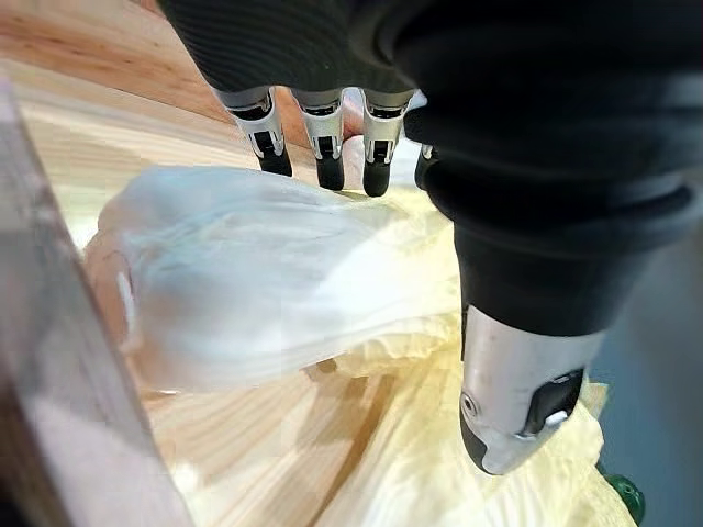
Depth comparison of point (49, 352) and point (122, 62): the farther is point (122, 62).
Depth comparison of point (525, 305) and point (60, 372): the farther is point (60, 372).
Depth comparison of point (96, 439) and point (76, 56): the farther is point (76, 56).
Looking through the camera, point (121, 81) is about 17.9cm away.
